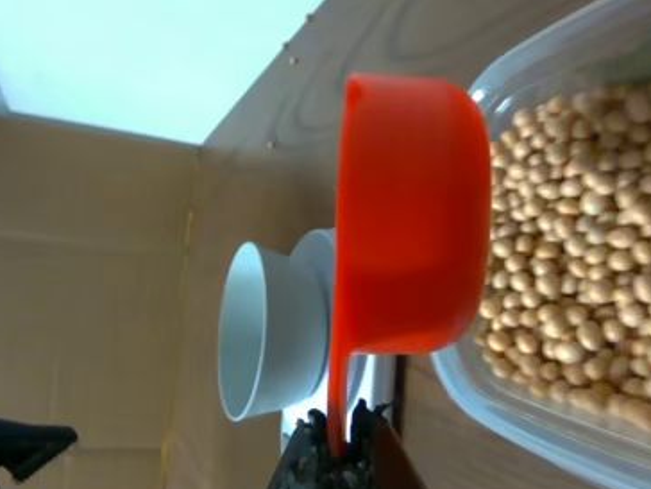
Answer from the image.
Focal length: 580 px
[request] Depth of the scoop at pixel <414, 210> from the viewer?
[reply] 3.7in
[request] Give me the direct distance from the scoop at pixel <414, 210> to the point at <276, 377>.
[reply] 10.6in
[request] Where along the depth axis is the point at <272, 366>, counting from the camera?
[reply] 13.4in
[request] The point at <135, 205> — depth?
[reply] 44.4in
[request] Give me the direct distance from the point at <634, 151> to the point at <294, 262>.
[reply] 9.9in
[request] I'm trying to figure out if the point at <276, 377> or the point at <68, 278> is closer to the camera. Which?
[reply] The point at <276, 377>
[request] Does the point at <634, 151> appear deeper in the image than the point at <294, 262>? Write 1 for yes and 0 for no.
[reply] 0
